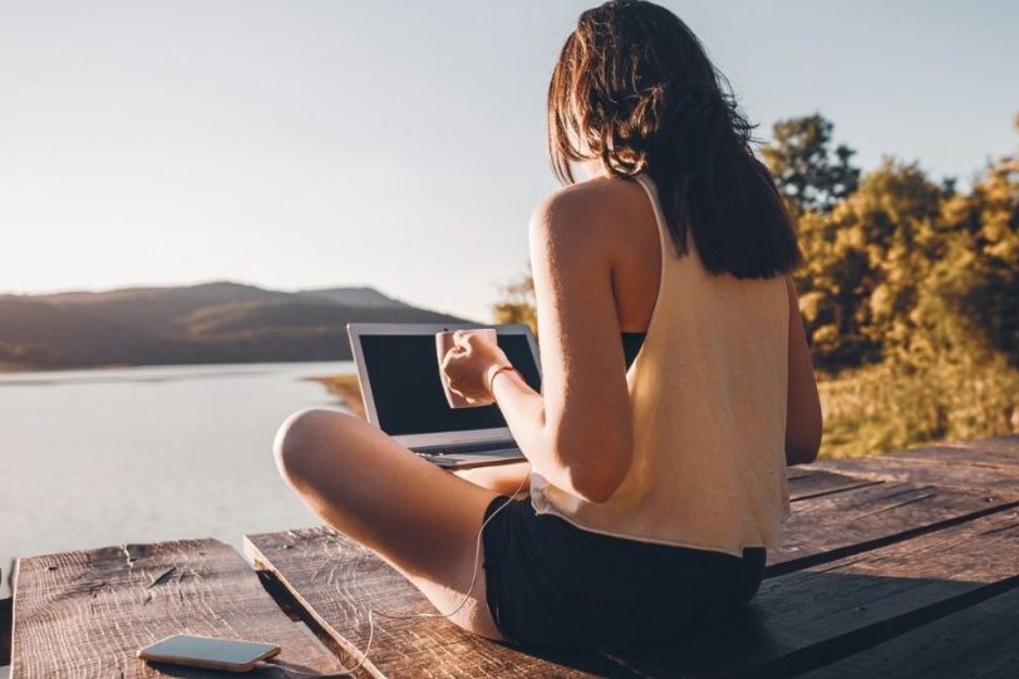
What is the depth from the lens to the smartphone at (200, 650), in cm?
122.9
